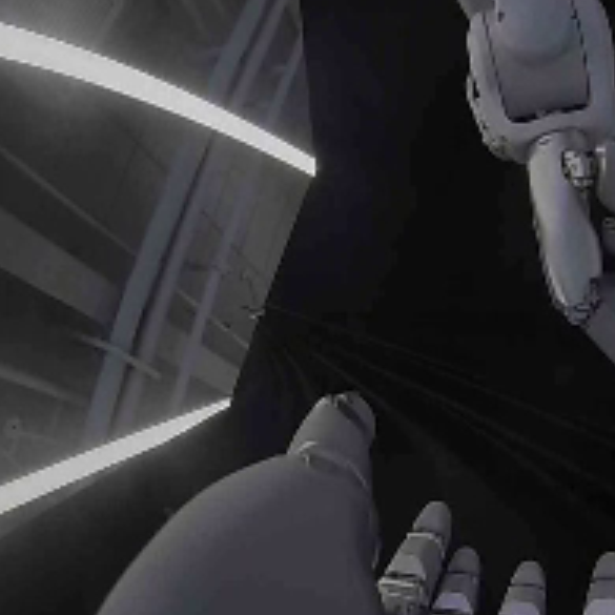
<question>Which is closest to the camera between pixel (559, 544) and pixel (503, 465)?</question>
<answer>Looks like pixel (559, 544).</answer>
<question>How far apart, point to point, are pixel (503, 465) and pixel (559, 544)?</question>
<answer>I get 20.3 cm.</answer>
<question>Give the 3D distance separating pixel (411, 506) and pixel (480, 424).</question>
<answer>Just about 26.5 cm.</answer>
<question>How much further from the lens than pixel (572, 518) is pixel (480, 424)?</question>
<answer>Around 22.9 cm, I think.</answer>
<question>Not the pixel distance, the real one: how far is pixel (572, 518) from pixel (48, 443)?</question>
<answer>Roughly 241.1 cm in a straight line.</answer>
<question>Give me the range from the camera to pixel (48, 443).</question>
<answer>Roughly 208.8 cm.</answer>
<question>Check: pixel (462, 263) nearer than 200 cm to camera? Answer yes or no.</question>
<answer>Yes.</answer>
